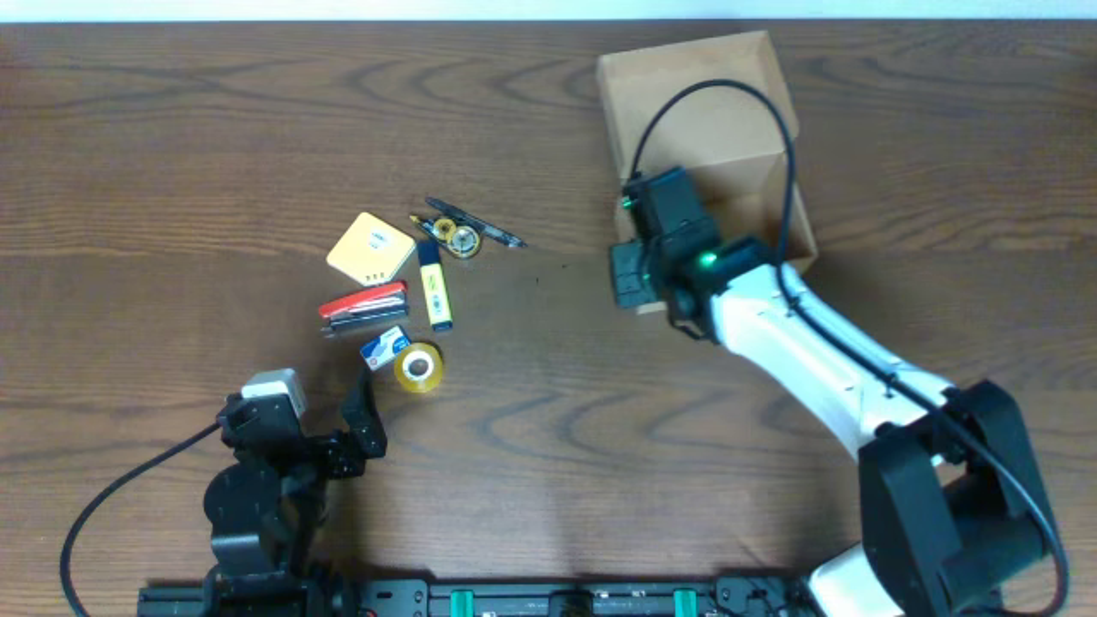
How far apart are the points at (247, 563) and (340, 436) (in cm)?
13.8
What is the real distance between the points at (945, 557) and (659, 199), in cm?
33.8
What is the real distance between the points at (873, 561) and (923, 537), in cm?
6.7
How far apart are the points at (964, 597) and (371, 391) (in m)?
0.53
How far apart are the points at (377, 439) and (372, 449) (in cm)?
1.6
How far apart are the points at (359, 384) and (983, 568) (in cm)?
52.3
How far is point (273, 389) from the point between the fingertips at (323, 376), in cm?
4.9
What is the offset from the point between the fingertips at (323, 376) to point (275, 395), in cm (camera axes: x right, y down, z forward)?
-4.8, 1.9, -0.1
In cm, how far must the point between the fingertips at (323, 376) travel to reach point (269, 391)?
5.2
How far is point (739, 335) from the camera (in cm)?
58.1
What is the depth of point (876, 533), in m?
0.47
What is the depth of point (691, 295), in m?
0.61
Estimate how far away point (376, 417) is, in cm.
75.3
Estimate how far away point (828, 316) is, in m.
0.54
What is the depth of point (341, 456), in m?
0.70
